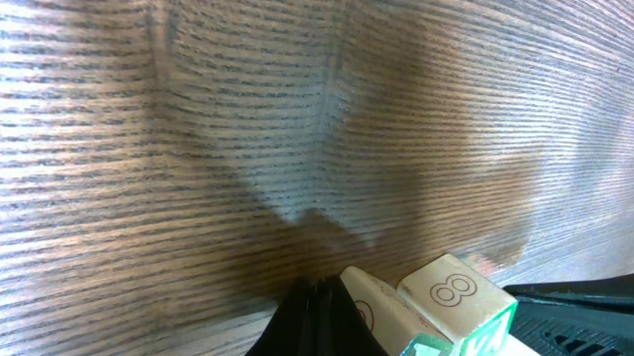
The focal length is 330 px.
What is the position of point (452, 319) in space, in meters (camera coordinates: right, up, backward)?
(0.046, -0.047, -0.108)

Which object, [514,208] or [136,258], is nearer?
[136,258]

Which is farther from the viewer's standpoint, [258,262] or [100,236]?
[258,262]

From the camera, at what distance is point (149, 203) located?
65 millimetres

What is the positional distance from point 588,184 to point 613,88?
63mm

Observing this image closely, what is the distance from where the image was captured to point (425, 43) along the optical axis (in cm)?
8.7

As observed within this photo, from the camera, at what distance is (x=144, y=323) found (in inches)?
2.95

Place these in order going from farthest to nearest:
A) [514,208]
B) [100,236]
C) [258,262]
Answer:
[514,208] → [258,262] → [100,236]

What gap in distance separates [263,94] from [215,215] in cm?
2.9

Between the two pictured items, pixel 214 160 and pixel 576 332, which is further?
pixel 576 332

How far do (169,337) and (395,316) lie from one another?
0.193 ft

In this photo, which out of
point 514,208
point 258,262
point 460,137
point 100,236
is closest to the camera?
point 100,236

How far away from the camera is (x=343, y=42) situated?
74 mm

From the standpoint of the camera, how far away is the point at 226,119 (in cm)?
6.7

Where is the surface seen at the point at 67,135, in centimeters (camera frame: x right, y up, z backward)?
(-4.2, 0.7, -5.4)

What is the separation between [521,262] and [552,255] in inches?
1.83

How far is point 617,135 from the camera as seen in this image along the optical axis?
195mm

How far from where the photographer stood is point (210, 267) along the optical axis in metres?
0.078

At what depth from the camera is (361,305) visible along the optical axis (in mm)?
95

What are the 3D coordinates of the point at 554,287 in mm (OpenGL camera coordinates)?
(90, -41, -121)

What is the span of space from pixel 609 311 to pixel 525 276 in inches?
3.95

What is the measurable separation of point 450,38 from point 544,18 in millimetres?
48

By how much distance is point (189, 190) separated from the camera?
2.69 inches
